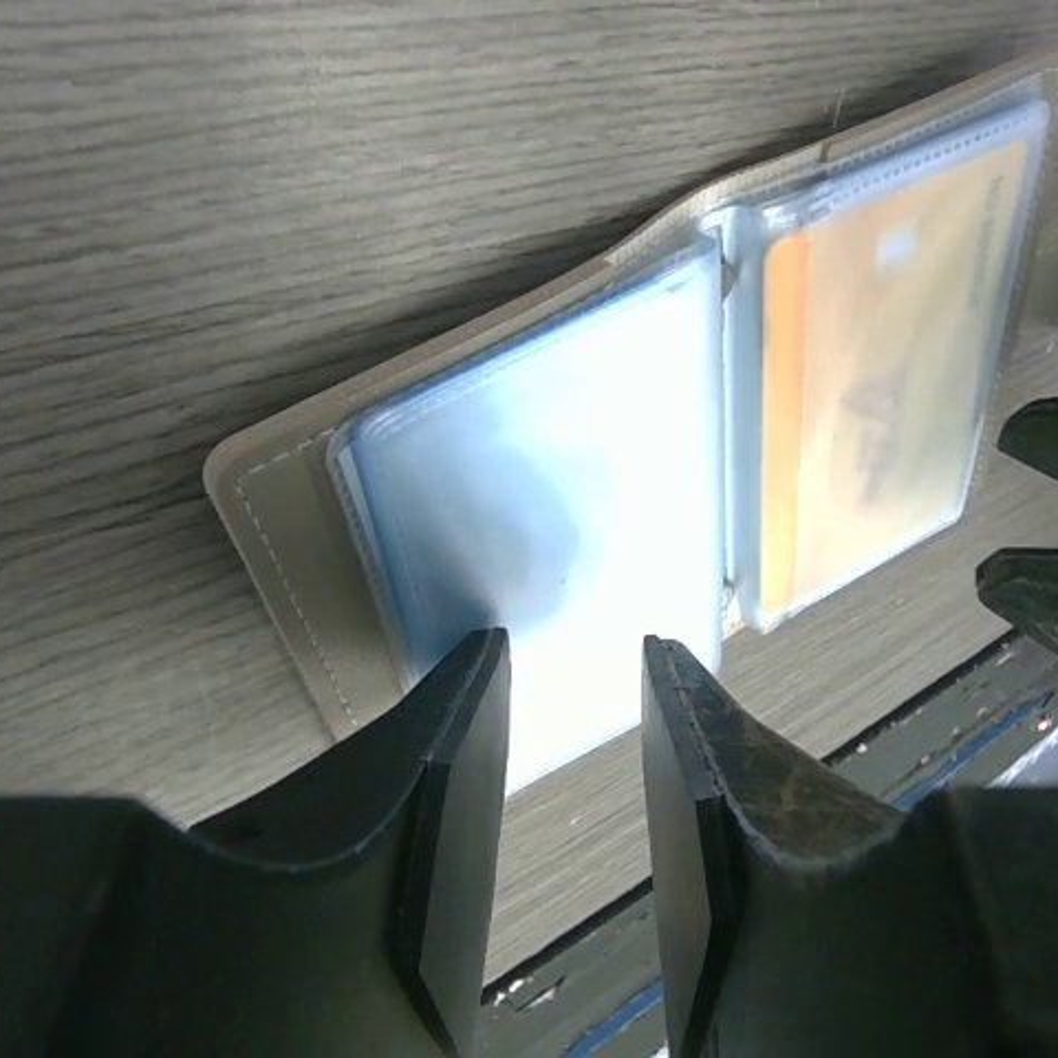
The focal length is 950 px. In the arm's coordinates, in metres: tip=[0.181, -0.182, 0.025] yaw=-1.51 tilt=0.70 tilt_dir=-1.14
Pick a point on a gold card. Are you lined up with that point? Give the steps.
Gold card: at (887, 281)
Going straight down, the gripper lands at: (536, 622)
Offset right in the picture ≈ 0.072 m
Offset up in the picture ≈ 0.042 m
Picture right, in the arm's axes = (cos(yaw), sin(yaw)) = (cos(-1.51), sin(-1.51)) = (0.061, -0.998)
Picture up, in the arm's axes = (-sin(yaw), cos(yaw)) = (0.998, 0.061)
Move = offset right × picture right + offset up × picture up = 0.072 × (0.061, -0.998) + 0.042 × (0.998, 0.061) = (0.046, -0.069) m
Goal = tip + move = (0.181, -0.182) + (0.046, -0.069) = (0.227, -0.251) m
Length of the move = √(0.046² + (-0.069)²) = 0.083 m
Lined up (within 0.02 m)? 0.083 ≥ 0.02, so no
